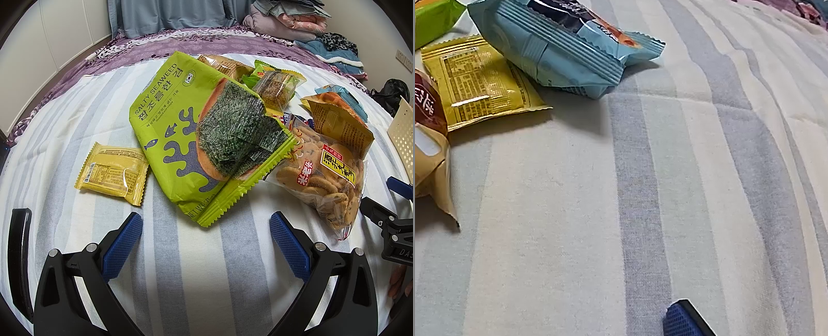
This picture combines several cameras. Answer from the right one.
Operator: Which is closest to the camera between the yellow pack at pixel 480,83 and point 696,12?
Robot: The yellow pack at pixel 480,83.
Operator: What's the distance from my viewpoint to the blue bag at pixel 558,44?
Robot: 14.4 centimeters.
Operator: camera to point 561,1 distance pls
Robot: 15.5 centimeters.
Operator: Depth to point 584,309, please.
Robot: 10.7 centimeters.
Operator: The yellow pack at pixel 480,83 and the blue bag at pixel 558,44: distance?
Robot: 4.5 centimeters.
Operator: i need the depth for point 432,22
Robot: 18.5 centimeters.
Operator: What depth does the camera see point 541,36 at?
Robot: 14.4 centimeters.
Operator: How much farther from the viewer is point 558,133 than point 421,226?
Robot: 4.5 centimeters.
